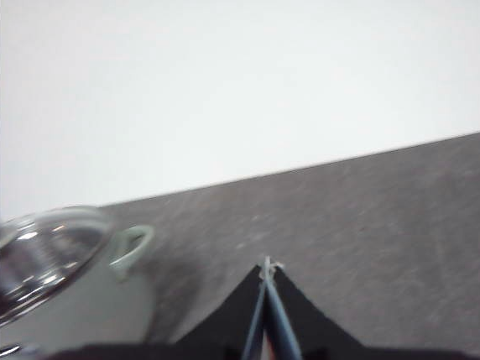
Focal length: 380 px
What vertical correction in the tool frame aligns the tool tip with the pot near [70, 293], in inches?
down 4.8 in

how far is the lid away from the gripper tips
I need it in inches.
16.5 in

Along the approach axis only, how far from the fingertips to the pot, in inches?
6.5 in

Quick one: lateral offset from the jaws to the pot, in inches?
left 6.8 in

